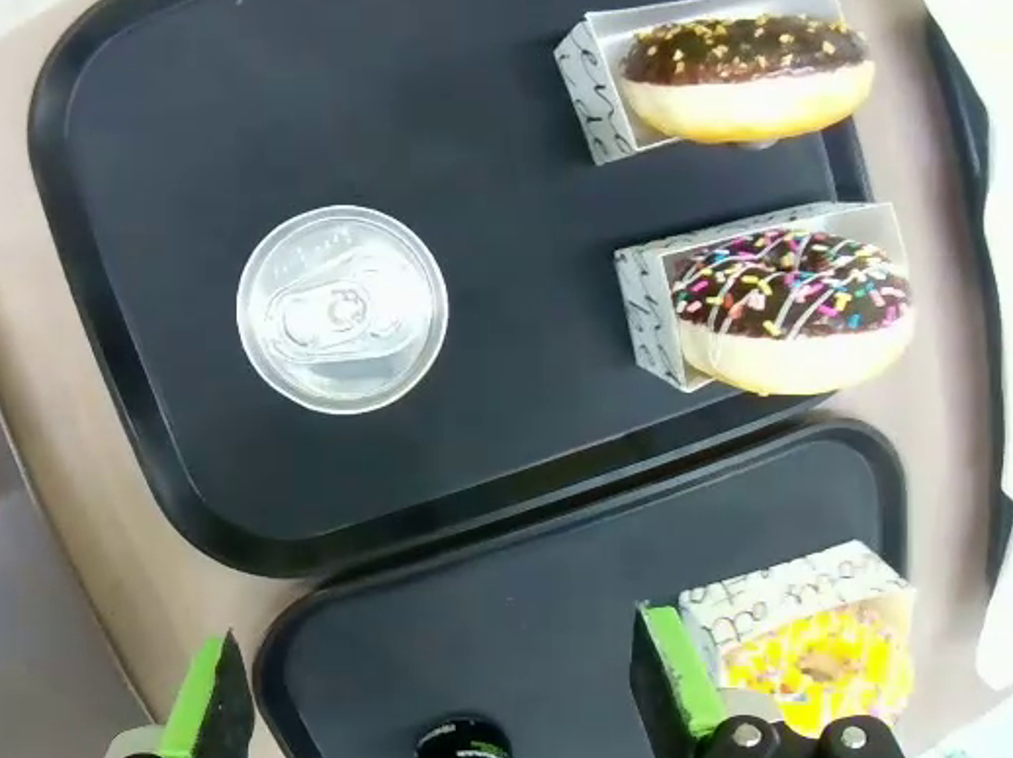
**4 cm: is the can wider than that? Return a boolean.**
True

